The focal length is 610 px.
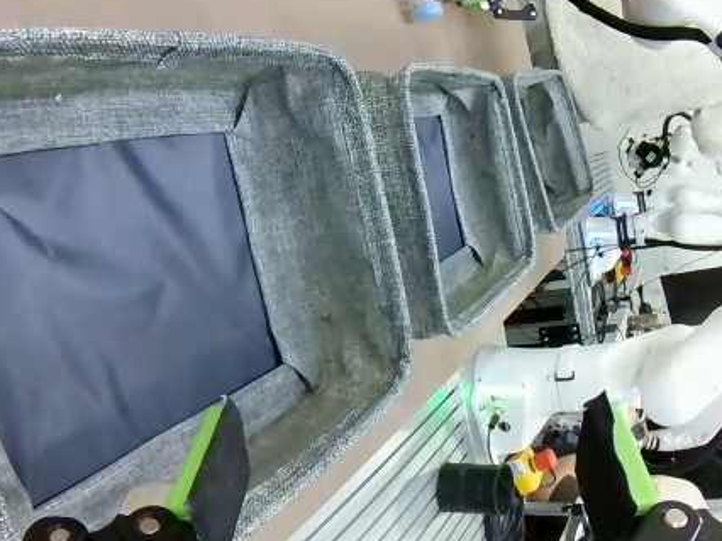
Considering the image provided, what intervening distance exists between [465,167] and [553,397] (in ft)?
1.558

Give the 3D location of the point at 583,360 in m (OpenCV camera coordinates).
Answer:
(0.366, 0.149, 0.960)

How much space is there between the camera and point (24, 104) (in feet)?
0.837

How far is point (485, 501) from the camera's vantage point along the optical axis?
90.2cm

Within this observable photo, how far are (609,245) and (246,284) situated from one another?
1905 millimetres

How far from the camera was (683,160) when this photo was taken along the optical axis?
5.757 ft

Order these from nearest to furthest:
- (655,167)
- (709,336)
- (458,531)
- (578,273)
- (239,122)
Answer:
1. (239,122)
2. (709,336)
3. (458,531)
4. (655,167)
5. (578,273)

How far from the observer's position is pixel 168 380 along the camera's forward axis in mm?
331

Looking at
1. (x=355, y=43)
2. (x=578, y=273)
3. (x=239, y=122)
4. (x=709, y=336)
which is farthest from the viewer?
(x=578, y=273)

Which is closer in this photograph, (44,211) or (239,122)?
(44,211)

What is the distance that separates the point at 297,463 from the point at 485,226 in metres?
0.463

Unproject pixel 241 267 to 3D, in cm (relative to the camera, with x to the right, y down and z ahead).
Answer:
(-7.7, -0.2, 39.0)

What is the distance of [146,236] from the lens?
32.9 centimetres

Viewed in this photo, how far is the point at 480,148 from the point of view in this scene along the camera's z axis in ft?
2.275

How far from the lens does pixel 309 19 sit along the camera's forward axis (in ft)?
1.611

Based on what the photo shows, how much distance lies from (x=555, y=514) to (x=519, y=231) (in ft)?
2.572

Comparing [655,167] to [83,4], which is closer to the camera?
[83,4]

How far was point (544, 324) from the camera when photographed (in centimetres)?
217.6

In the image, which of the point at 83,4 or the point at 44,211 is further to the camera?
the point at 83,4

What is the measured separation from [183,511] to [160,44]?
20.4 centimetres

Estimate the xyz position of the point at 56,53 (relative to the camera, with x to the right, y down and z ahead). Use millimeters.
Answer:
(-115, -81, 203)

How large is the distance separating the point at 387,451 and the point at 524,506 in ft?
1.610

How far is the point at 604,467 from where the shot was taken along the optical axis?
0.116m
